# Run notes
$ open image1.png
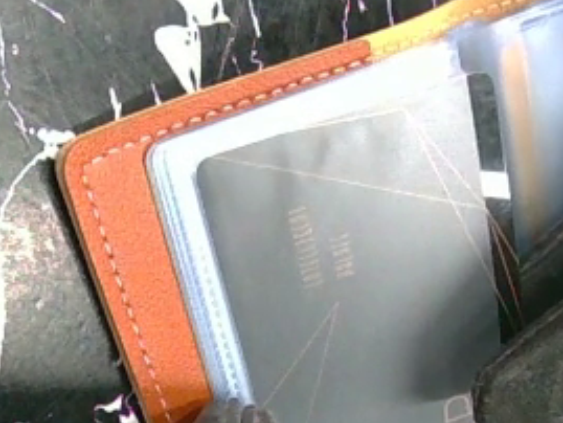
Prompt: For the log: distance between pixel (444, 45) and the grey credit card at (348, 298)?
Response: 4.6 centimeters.

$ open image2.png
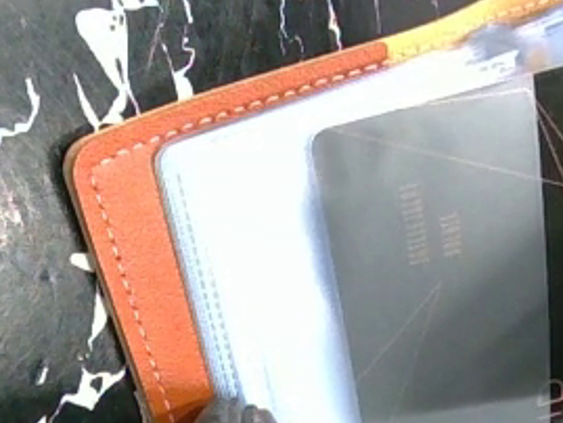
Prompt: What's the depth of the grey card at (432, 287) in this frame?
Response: 14.9 centimeters.

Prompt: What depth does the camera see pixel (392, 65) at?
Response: 14.2 centimeters.

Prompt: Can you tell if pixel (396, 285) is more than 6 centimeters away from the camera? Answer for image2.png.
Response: Yes.

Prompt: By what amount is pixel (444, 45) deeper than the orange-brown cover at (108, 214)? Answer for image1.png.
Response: 2.1 centimeters.

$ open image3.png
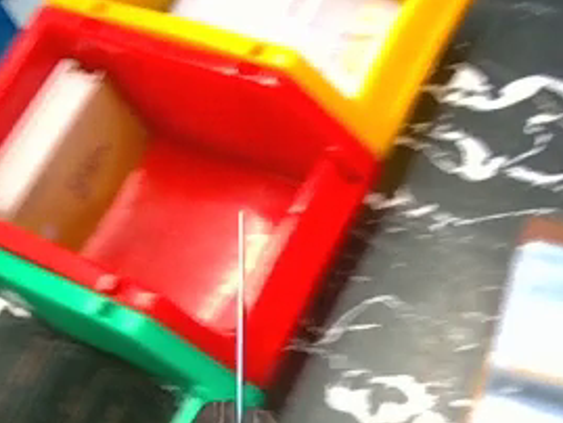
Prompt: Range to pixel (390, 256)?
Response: 39.6 centimeters.

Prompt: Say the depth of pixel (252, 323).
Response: 34.6 centimeters.

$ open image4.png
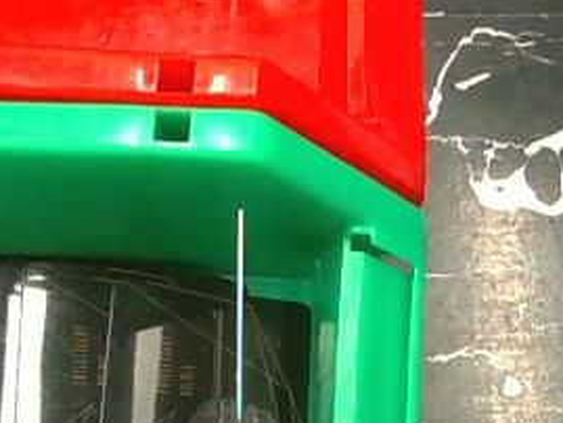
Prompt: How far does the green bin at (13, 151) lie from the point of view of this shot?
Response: 15.7 centimeters.

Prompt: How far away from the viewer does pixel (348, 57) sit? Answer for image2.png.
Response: 14.0 centimeters.

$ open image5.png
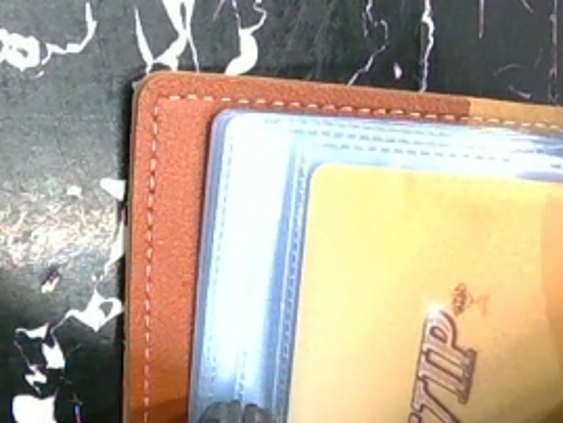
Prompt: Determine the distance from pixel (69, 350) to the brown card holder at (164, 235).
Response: 2.5 centimeters.

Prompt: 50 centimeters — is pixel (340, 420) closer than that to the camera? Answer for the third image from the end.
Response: Yes.

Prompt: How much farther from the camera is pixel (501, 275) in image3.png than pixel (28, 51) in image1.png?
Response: 25.9 centimeters.

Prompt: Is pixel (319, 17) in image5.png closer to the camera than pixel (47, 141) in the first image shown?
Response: No.

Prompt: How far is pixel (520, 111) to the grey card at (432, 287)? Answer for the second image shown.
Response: 3.3 centimeters.

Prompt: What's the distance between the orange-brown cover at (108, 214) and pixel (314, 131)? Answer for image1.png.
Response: 3.7 centimeters.

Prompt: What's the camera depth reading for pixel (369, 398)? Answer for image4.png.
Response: 17.7 centimeters.

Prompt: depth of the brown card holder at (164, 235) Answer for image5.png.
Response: 13.7 centimeters.

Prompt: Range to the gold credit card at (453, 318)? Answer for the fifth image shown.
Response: 13.8 centimeters.

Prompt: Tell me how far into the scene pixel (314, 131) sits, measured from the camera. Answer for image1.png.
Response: 13.8 centimeters.

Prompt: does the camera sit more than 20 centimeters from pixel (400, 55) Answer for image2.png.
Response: No.

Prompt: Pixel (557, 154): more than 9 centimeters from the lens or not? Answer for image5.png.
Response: Yes.

